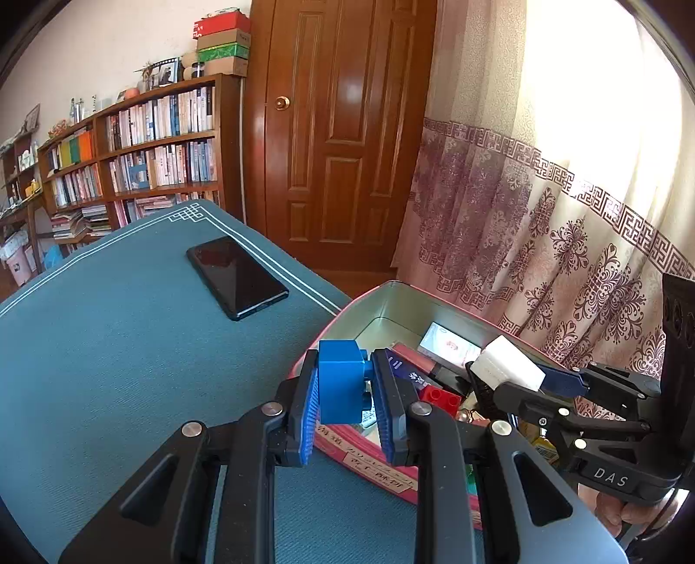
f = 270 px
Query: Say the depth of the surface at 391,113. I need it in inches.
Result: approximately 40.6 inches
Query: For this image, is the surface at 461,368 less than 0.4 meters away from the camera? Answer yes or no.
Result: yes
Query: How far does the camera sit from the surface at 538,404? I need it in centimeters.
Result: approximately 11.1 centimeters
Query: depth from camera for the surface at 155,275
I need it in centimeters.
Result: approximately 30.4 centimeters
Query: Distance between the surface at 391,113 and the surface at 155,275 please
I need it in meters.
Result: approximately 1.185 meters
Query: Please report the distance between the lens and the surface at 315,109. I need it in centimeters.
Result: approximately 101.6 centimeters
